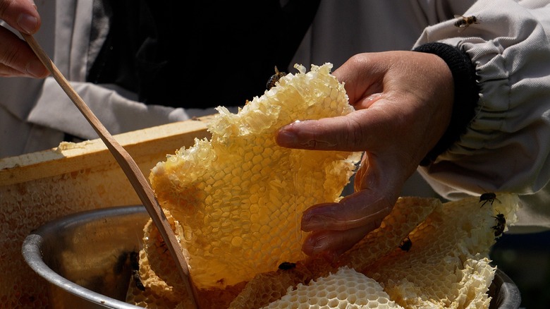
What is the distance between the black knitted cuff seen at (460,96) and the wooden spoon handle seen at (125,166), measured point to point? Tell me briefly. Answer: Close to 0.220 m.
Work out how far the wooden spoon handle is from the camera's viewpoint. Tell me briefly. Answer: It's 0.449 m away.
